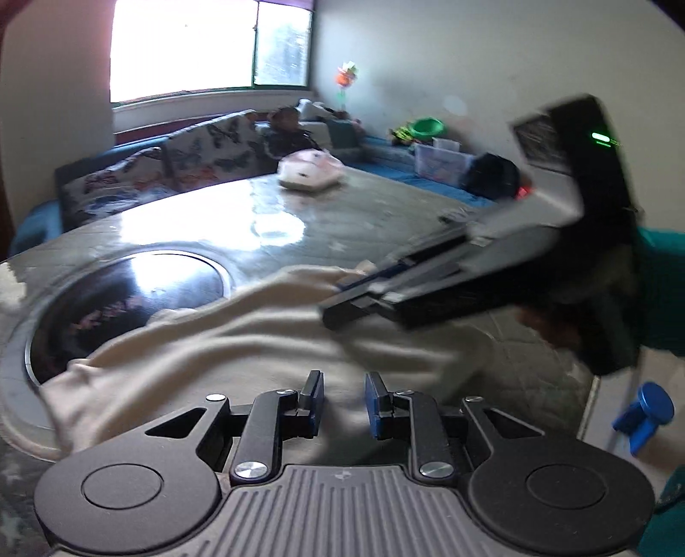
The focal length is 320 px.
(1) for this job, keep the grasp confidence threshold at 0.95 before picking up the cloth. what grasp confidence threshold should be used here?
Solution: the grasp confidence threshold should be 0.95.
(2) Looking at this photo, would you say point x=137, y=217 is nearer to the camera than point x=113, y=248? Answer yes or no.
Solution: No.
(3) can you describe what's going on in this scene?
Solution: a cream cloth lies crumpled on a shiny grey table, with black gripper fingers in the foreground and a second black gripper reaching in from the right. behind the table there's a sofa with patterned cushions under a bright window. a clear plastic bin and a green bowl-like item sit near the back wall.
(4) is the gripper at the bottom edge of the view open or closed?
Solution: open, with a gap between the fingers
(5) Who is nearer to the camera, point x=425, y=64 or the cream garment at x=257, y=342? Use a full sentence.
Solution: Comparing point x=425, y=64 and the cream garment at x=257, y=342, the smaller distance from the camera belongs to the cream garment at x=257, y=342.
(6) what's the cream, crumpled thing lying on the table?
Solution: a piece of cloth or a garment
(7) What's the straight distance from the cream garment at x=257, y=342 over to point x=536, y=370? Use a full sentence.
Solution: Measured point to point, the cream garment at x=257, y=342 and point x=536, y=370 are 21.6 centimetres apart.
